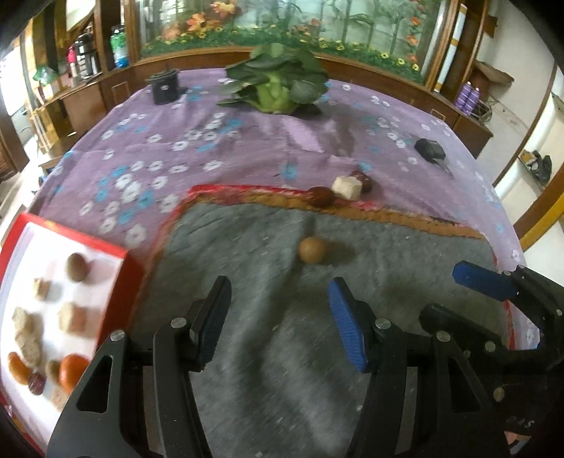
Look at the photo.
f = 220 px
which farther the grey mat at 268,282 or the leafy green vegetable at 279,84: the leafy green vegetable
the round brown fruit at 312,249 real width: 0.021 m
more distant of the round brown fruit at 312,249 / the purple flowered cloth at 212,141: the purple flowered cloth
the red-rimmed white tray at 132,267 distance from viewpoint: 0.127 m
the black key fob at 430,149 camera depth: 0.282 m
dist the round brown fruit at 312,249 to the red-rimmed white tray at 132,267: 0.131 m
